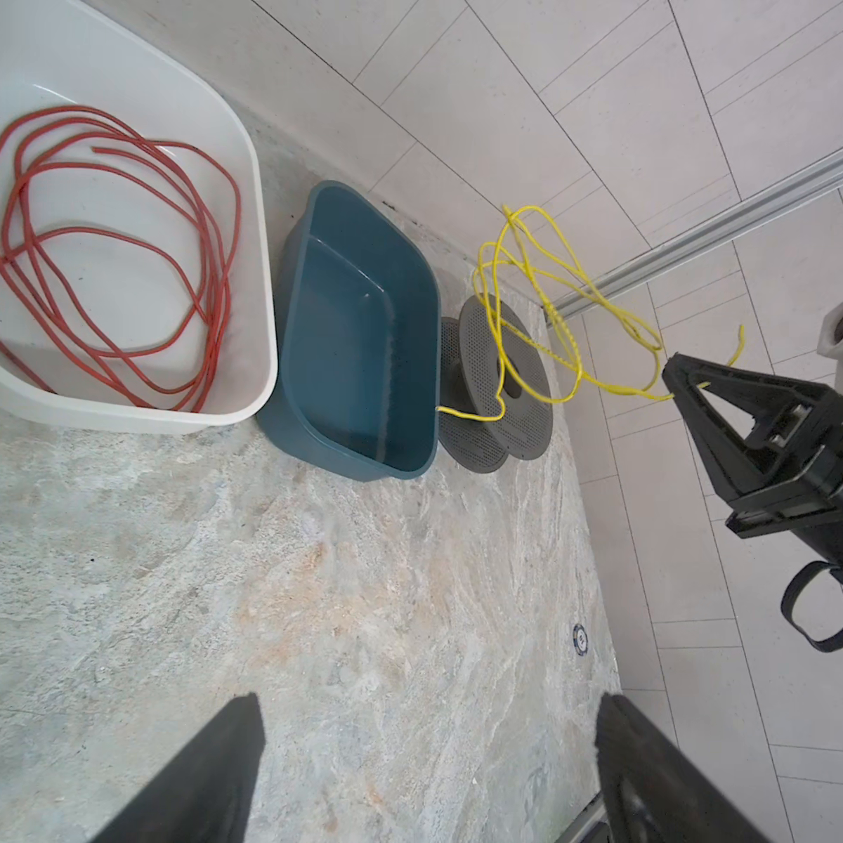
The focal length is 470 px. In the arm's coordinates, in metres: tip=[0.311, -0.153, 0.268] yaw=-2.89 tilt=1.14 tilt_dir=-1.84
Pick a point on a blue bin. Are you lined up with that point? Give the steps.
Blue bin: at (350, 411)
Where the gripper would land if lowered straight down: (68, 707)
Offset right in the image ≈ 0.162 m
Offset up in the image ≈ 0.231 m
Image right, in the arm's axes = (cos(yaw), sin(yaw)) = (cos(-2.89), sin(-2.89)) = (-0.969, -0.249)
Image up, in the arm's axes = (-sin(yaw), cos(yaw)) = (0.249, -0.969)
Move = offset right × image right + offset up × image up = 0.162 × (-0.969, -0.249) + 0.231 × (0.249, -0.969) = (-0.099, -0.264) m
New position = tip + move = (0.311, -0.153) + (-0.099, -0.264) = (0.212, -0.417) m
Length of the move = √((-0.099)² + (-0.264)²) = 0.282 m
Lined up (within 0.02 m)? 0.282 ≥ 0.02, so no
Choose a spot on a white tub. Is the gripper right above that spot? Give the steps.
White tub: at (37, 54)
Where the gripper would land if lowered straight down: (68, 707)
Offset right in the image ≈ -0.118 m
Offset up in the image ≈ 0.343 m
Image right, in the arm's axes = (cos(yaw), sin(yaw)) = (cos(-2.89), sin(-2.89)) = (-0.969, -0.249)
Image up, in the arm's axes = (-sin(yaw), cos(yaw)) = (0.249, -0.969)
Move = offset right × image right + offset up × image up = -0.118 × (-0.969, -0.249) + 0.343 × (0.249, -0.969) = (0.200, -0.303) m
New position = tip + move = (0.311, -0.153) + (0.200, -0.303) = (0.511, -0.456) m
Length of the move = √(0.200² + (-0.303)²) = 0.363 m
Lined up (within 0.02 m)? 0.363 ≥ 0.02, so no
